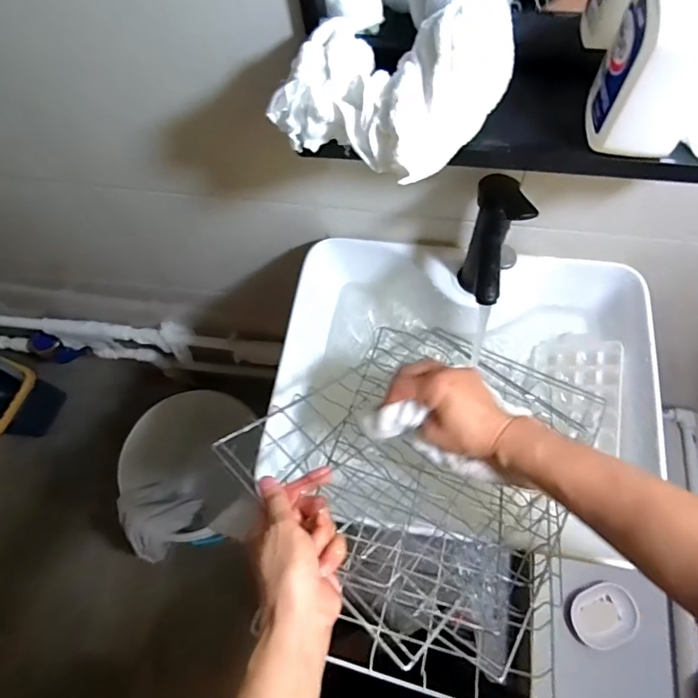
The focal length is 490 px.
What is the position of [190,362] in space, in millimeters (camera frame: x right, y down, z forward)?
(-361, 26, 1153)

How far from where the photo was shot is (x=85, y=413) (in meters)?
1.547

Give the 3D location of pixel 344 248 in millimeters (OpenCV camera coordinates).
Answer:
(-6, -157, 747)

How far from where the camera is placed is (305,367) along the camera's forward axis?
0.661m

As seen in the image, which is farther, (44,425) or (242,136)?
(44,425)

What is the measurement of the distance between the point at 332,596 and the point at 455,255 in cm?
44.1

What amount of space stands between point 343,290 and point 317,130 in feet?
1.280

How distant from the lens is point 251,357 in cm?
114.8

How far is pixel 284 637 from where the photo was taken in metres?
0.362

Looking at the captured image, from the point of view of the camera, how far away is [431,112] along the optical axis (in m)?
0.341

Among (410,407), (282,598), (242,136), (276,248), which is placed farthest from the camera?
(276,248)

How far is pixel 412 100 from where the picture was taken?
333 millimetres

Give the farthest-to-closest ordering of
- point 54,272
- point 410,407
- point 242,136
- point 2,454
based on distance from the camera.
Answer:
1. point 2,454
2. point 54,272
3. point 242,136
4. point 410,407

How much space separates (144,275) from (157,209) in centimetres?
23.5

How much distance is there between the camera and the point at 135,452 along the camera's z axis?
1.079 meters

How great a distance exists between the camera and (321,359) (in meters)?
0.689

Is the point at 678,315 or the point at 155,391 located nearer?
the point at 678,315

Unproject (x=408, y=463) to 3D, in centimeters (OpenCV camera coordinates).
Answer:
(6.7, 12.6, 55.2)

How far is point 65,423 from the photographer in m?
1.522

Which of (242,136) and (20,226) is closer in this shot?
(242,136)

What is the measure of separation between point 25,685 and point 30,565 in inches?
10.75

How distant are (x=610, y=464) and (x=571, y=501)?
0.145 ft

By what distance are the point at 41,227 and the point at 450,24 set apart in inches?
40.93
